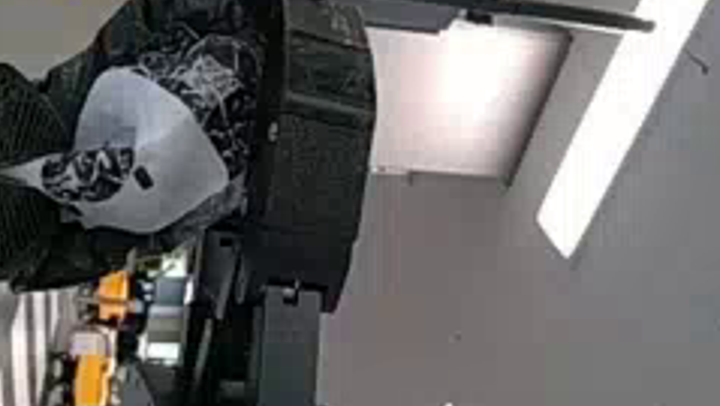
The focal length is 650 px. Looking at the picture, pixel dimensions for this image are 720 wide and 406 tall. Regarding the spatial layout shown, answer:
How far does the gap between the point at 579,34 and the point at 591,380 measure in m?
1.30

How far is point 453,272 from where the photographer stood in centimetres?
351.3

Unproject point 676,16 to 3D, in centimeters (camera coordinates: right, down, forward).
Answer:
(98.7, -59.6, 218.2)

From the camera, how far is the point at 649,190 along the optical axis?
89.08 inches

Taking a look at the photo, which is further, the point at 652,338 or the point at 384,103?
the point at 384,103

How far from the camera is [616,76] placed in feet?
7.97

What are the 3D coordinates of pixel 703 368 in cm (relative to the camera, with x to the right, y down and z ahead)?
(96.7, 47.1, 203.2)

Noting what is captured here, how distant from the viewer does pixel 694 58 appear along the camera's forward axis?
2112 mm

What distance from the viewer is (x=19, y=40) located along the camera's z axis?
2168mm

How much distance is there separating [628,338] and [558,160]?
0.75 meters

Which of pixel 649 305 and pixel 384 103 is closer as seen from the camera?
pixel 649 305

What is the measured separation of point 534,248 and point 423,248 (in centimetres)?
107.7

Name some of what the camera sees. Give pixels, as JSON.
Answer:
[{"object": "white label", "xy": [155, 175]}]

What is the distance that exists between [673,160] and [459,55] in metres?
0.86

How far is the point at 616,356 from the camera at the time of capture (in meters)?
2.36

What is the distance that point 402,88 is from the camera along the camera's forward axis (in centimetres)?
264.2

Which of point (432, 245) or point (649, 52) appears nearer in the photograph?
point (649, 52)

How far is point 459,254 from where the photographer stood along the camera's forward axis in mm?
3481
